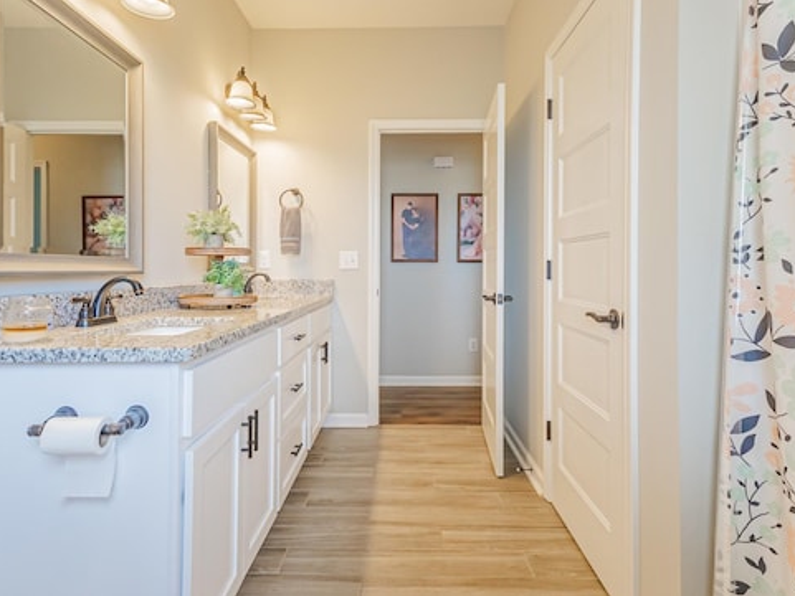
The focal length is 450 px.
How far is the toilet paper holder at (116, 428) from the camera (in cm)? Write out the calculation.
Opposite edges: (29, 425), (147, 422)
True size: about 25.9 cm
Apparent size = sqrt((147 - 29)^2 + (425 - 422)^2) = 118 px
Depth = focal length * true size / apparent size = 450 * 25.9 / 118 = 98.8 cm
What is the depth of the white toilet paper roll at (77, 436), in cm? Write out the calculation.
Opposite edges: (37, 439), (108, 438)
True size: about 14.6 cm
Apparent size = sqrt((108 - 37)^2 + (439 - 438)^2) = 71 px
Depth = focal length * true size / apparent size = 450 * 14.6 / 71 = 92.5 cm
